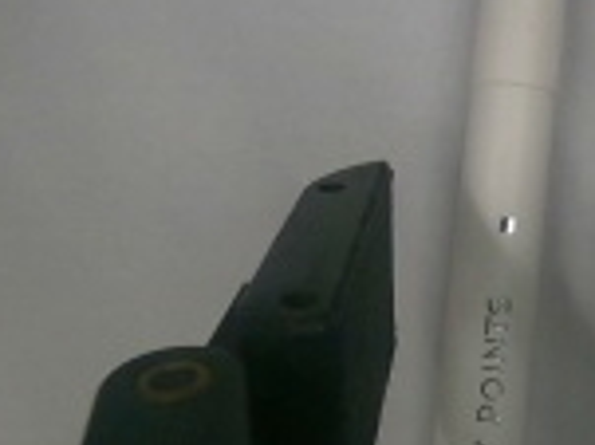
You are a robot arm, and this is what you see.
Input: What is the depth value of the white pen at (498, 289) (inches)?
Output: Maybe 4.6in.
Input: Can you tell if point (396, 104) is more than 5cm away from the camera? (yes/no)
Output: yes
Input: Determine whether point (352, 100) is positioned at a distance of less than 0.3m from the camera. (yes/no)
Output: yes
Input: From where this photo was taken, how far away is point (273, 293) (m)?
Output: I'd estimate 0.075m.
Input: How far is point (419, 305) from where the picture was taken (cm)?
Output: It's 12.9cm away.
